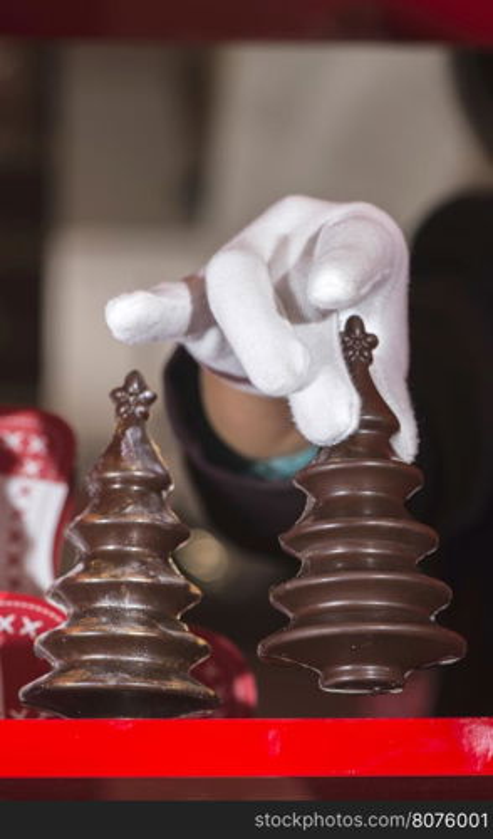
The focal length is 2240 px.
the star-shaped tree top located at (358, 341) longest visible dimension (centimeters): 2
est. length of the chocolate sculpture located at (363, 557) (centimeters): 14
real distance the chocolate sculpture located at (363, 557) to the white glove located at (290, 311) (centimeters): 12
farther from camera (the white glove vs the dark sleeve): dark sleeve
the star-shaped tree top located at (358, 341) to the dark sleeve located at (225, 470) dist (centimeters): 23
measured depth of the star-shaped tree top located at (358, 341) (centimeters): 84
